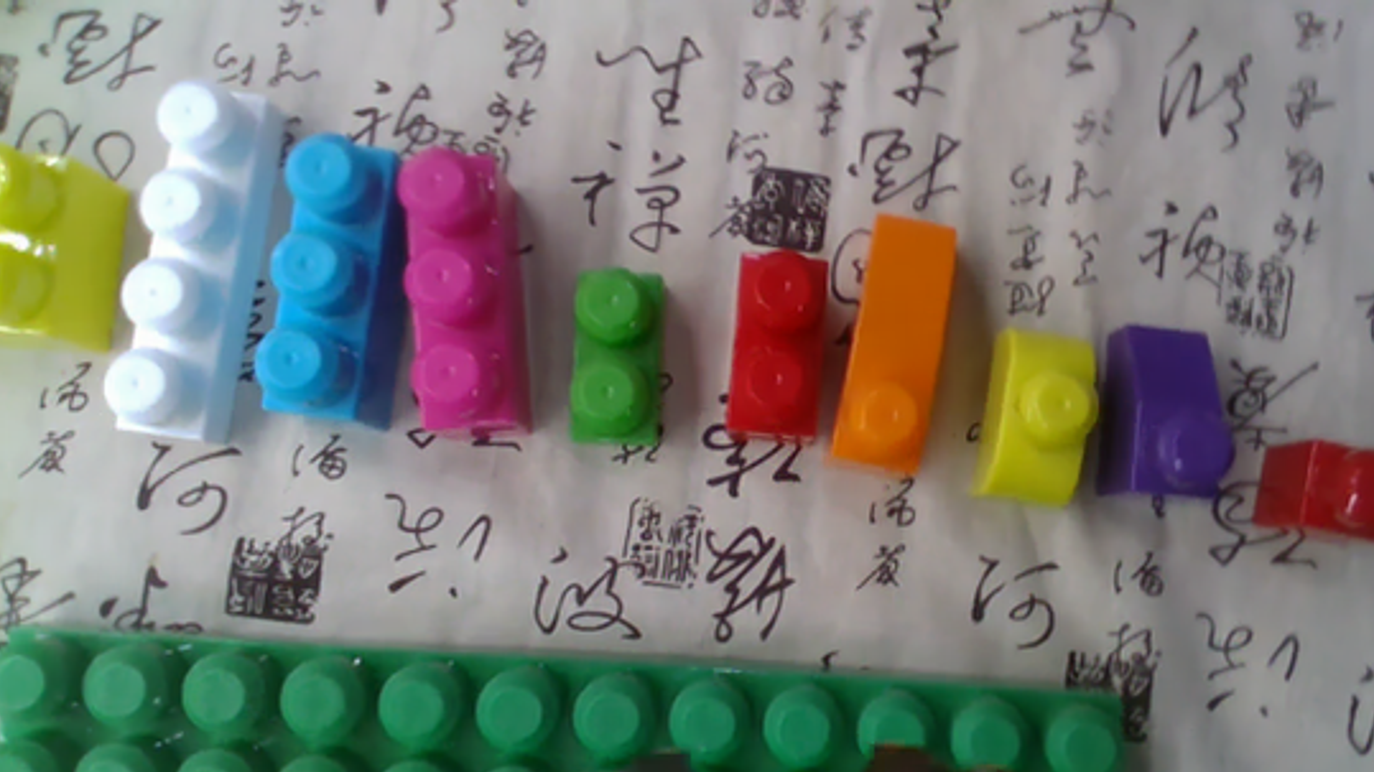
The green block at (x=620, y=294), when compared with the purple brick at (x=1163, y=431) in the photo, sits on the left.
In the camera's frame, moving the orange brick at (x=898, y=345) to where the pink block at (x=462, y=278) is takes 14 cm left, 2 cm up and 3 cm back.
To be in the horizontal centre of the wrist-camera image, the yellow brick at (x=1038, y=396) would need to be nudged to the left.
